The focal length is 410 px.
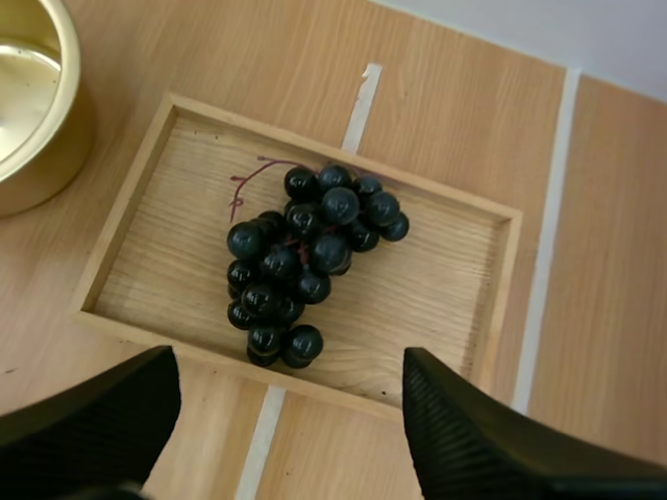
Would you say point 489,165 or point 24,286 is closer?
point 24,286

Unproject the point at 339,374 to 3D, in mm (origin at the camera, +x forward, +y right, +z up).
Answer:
(264, 2, -79)

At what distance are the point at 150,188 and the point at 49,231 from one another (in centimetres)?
7.3

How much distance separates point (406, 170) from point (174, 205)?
6.69 inches

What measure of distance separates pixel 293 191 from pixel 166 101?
0.368 feet

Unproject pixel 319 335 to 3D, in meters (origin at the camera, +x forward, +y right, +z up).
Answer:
(0.233, -0.010, -0.047)

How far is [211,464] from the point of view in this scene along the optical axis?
0.249m

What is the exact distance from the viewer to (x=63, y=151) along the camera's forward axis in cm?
24.2

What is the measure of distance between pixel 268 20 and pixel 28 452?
0.339 meters

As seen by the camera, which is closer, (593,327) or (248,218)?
(248,218)

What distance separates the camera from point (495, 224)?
0.969ft

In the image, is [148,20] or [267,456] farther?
[148,20]

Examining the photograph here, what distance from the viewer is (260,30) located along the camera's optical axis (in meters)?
0.318

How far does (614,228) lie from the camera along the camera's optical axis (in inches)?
12.51

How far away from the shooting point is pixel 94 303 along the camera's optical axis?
0.824 feet

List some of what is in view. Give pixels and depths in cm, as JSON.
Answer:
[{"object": "grapes", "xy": [303, 260], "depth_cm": 23.0}, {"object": "tray", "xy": [439, 282], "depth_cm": 28.4}]

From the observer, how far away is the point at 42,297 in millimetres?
260

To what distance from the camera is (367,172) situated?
28.1 centimetres
